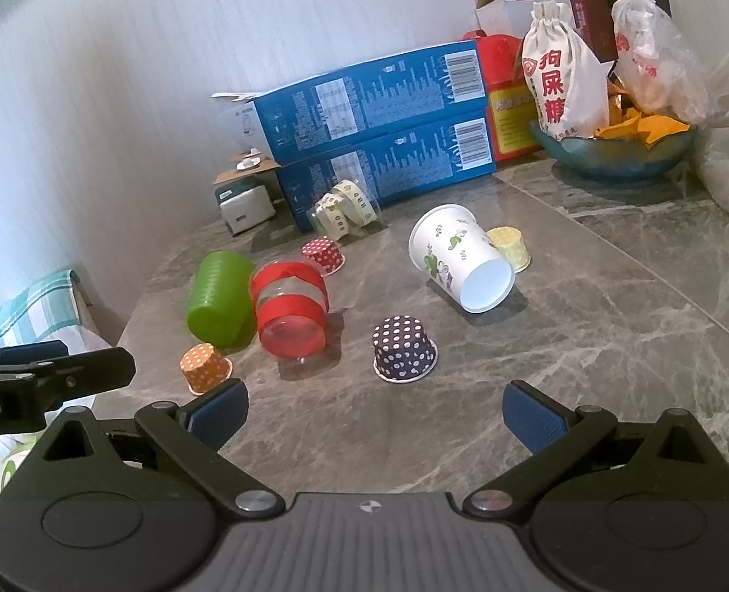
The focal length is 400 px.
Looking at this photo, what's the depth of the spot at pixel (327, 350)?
34.7 cm or so.

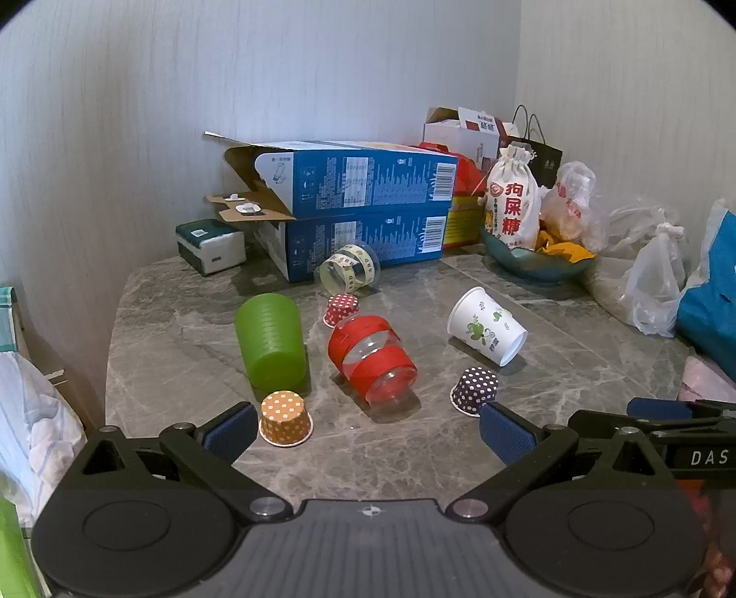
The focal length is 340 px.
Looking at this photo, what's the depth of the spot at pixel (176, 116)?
48.2 cm or so.

